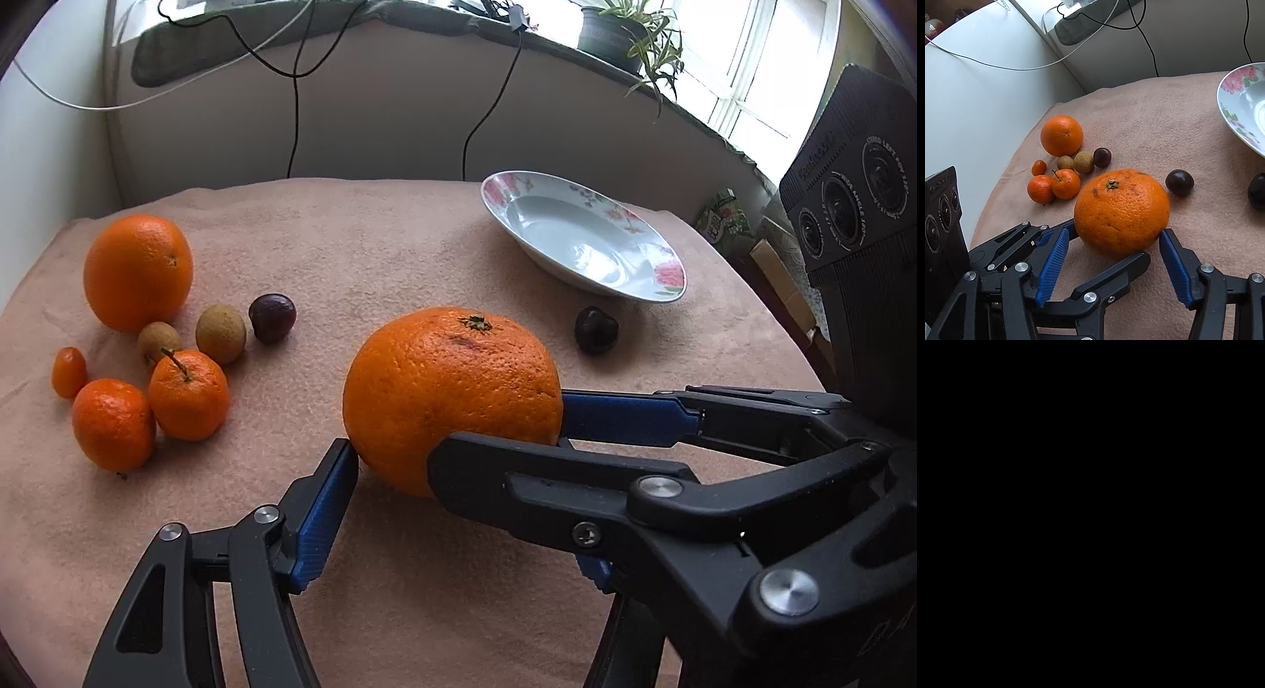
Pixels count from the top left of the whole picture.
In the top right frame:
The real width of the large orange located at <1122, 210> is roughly 0.068 meters.
